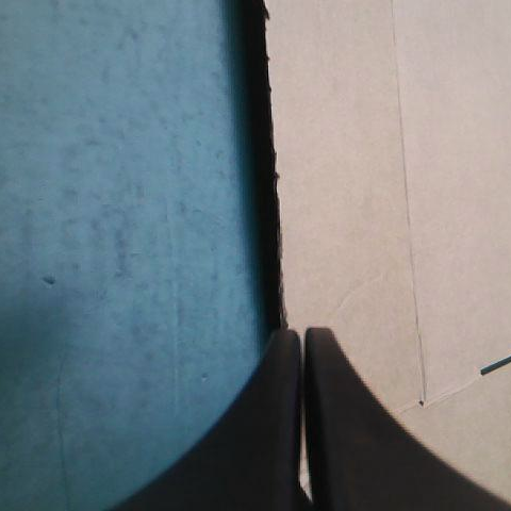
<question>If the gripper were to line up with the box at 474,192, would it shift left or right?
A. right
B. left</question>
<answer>A. right</answer>
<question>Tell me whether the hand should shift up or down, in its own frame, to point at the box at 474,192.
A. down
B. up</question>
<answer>A. down</answer>
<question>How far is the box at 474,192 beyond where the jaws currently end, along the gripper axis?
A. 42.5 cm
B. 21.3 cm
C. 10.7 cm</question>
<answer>B. 21.3 cm</answer>
